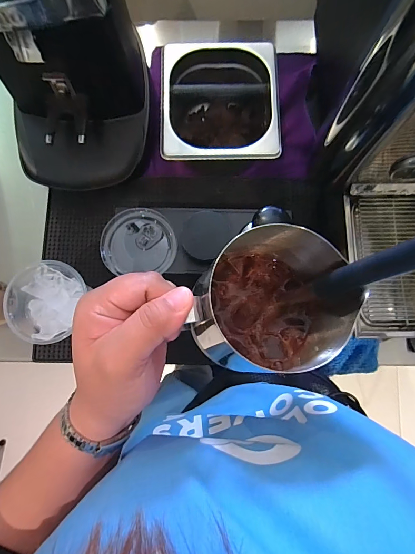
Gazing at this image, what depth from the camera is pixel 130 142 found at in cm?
49.1

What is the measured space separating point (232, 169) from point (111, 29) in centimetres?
25.0

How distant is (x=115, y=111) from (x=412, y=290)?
0.494 m

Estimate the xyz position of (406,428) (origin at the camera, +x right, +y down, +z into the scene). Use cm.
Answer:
(79.4, 60.5, 126.0)

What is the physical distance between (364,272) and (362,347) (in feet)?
0.881

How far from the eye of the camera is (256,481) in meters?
0.170

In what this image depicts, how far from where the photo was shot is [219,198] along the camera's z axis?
527mm

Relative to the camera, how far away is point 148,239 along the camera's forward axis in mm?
416

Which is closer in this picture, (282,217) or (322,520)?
(322,520)

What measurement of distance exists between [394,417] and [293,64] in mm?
1321

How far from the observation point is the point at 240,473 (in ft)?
0.573

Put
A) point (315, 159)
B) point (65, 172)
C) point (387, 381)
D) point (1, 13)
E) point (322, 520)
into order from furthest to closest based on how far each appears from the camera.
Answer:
point (387, 381) → point (65, 172) → point (315, 159) → point (1, 13) → point (322, 520)

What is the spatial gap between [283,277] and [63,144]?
40.3 cm

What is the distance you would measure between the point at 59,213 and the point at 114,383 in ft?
1.385

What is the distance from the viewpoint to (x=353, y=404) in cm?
41.8

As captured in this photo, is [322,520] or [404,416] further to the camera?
[404,416]

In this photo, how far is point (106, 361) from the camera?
6.23 inches

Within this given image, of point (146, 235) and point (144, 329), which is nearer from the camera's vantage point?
point (144, 329)

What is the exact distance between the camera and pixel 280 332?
23.8 centimetres

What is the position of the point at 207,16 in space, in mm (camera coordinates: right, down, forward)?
(-1, -539, 654)

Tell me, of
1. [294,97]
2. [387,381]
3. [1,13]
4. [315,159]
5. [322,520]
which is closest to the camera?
[322,520]

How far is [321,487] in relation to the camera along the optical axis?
0.544 ft

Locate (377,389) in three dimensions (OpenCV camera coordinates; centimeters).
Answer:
(67.1, 44.5, 124.9)
